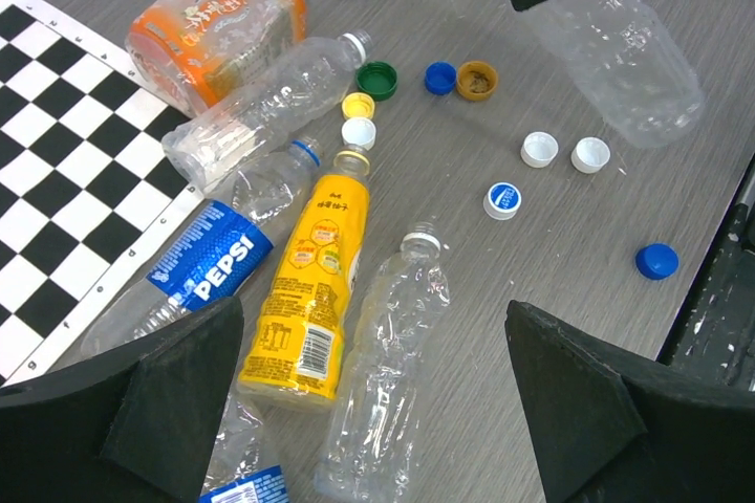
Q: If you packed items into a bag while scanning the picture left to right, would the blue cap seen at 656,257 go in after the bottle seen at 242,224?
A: Yes
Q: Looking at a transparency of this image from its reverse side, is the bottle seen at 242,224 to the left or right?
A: Right
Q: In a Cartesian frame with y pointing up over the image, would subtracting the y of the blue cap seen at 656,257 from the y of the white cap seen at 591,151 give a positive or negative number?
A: Positive
